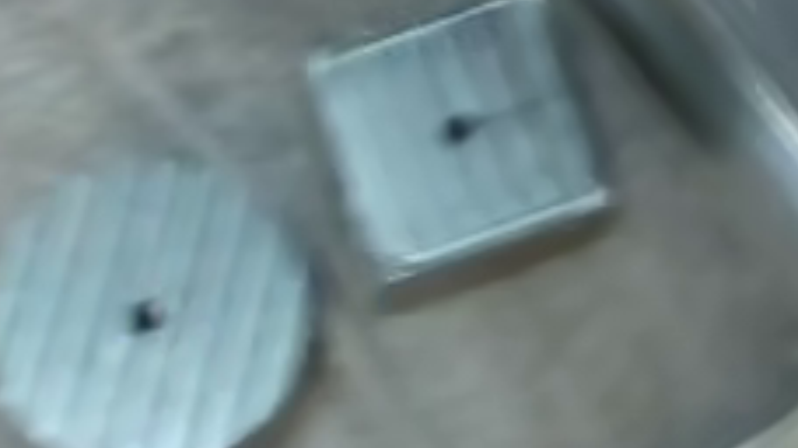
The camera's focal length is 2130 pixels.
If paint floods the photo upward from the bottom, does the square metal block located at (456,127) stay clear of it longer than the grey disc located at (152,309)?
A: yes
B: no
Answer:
A: yes
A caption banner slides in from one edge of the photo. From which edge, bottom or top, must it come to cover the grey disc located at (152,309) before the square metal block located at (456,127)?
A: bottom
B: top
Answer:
A: bottom
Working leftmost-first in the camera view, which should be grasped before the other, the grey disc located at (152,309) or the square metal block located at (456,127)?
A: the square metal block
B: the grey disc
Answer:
B: the grey disc
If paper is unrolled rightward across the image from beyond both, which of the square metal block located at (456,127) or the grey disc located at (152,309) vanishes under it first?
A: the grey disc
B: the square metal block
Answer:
A: the grey disc
